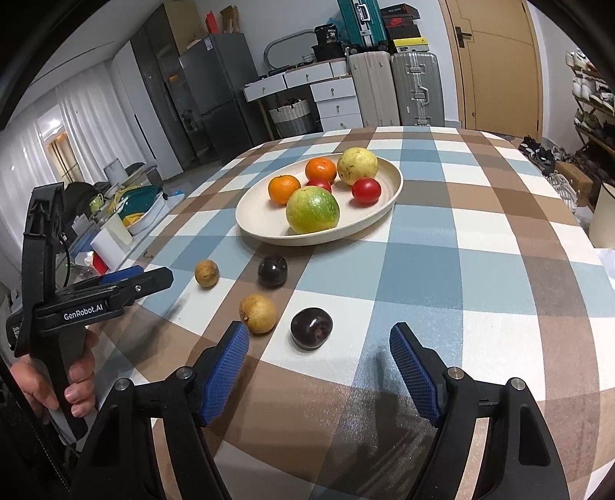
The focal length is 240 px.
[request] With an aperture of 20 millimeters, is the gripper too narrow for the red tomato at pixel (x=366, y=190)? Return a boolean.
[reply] true
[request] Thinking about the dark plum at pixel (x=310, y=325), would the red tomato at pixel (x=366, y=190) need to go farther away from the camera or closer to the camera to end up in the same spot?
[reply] closer
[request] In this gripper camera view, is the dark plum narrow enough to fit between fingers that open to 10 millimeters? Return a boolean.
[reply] false
